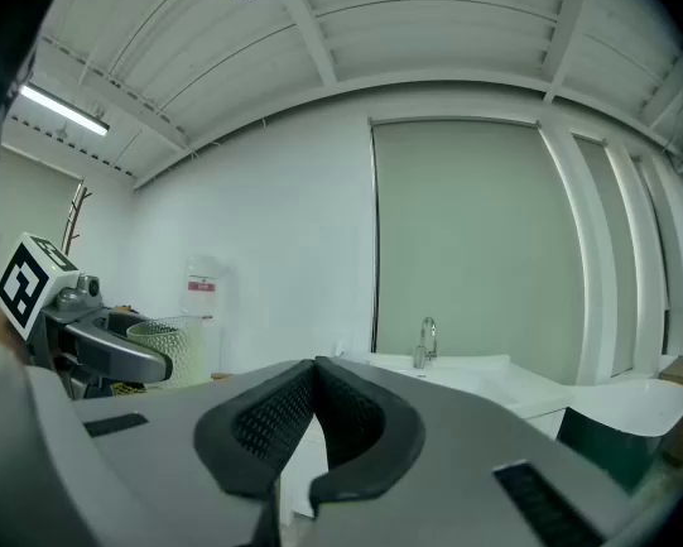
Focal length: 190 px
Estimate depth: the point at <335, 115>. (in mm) Its depth is about 1271 mm.
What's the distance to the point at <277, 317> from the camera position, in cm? Estimated at 112.5 cm.
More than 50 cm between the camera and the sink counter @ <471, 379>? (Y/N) Y.
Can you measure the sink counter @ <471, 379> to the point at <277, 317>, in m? Looks like 1.089 m.
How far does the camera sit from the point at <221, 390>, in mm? Estimated at 62 mm.
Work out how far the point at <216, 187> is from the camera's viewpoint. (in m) Roughly 1.469 m from the viewpoint.
